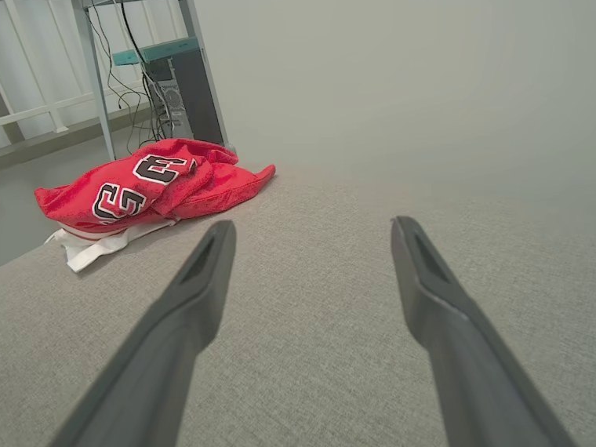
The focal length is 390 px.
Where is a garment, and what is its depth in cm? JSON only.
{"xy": [177, 181], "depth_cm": 40.2}
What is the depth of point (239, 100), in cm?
100.1
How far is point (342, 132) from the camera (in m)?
0.830
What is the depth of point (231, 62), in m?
0.955
